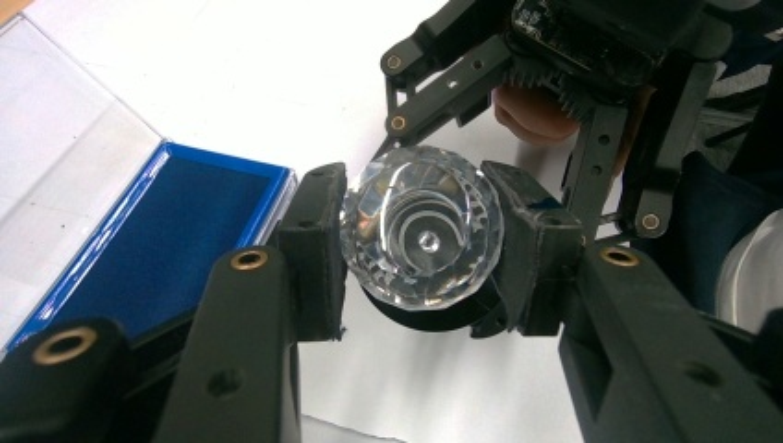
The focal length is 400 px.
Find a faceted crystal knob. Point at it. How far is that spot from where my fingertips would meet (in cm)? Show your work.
Where the fingertips would meet: pixel (409, 204), depth: about 10.8 cm
Faceted crystal knob: pixel (421, 220), depth: about 8.8 cm
Forward = object depth - fingertip depth = 8.8 - 10.8 = -2.0 cm
Right of the fingertips: about 0.2 cm
Down from the fingertips: about 0.4 cm
Straight-line distance = sqrt(forward^2 + right^2 + down^2) = sqrt((-2.0)^2 + 0.2^2 + 0.4^2) = 2.0 cm
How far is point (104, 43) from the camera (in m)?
0.320
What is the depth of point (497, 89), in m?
0.180
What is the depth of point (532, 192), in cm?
9.2
